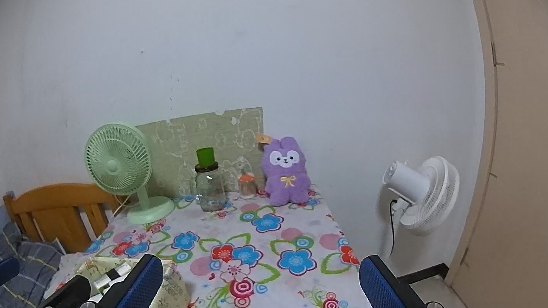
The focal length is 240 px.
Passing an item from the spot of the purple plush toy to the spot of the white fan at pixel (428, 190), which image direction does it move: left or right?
right

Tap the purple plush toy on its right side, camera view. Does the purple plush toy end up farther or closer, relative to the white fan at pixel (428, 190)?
farther

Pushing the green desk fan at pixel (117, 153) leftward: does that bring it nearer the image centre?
no

